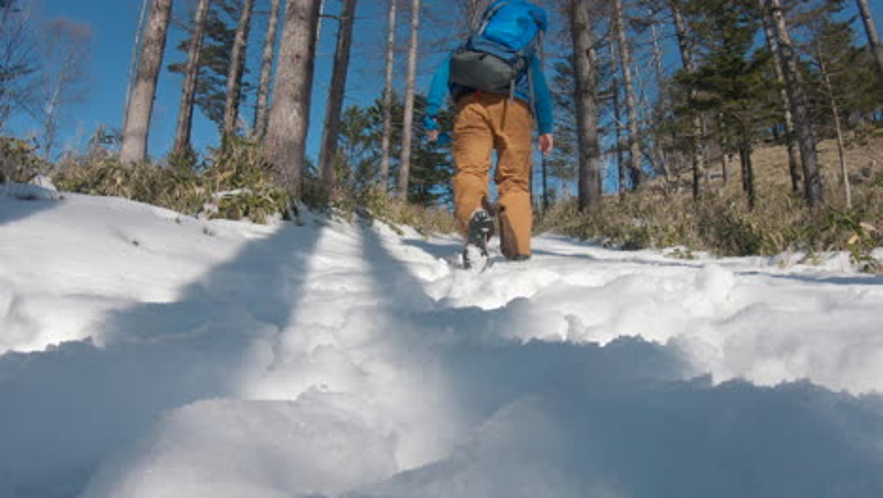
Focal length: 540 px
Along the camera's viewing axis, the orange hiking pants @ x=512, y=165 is 2.78 m out.
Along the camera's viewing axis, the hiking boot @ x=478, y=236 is 2.49 m out.
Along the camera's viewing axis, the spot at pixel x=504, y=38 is 2.68 m out.
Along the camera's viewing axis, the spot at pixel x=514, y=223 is 2.75 m out.
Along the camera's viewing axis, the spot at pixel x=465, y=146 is 2.72 m out.
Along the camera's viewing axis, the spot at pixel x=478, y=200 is 2.66 m out.
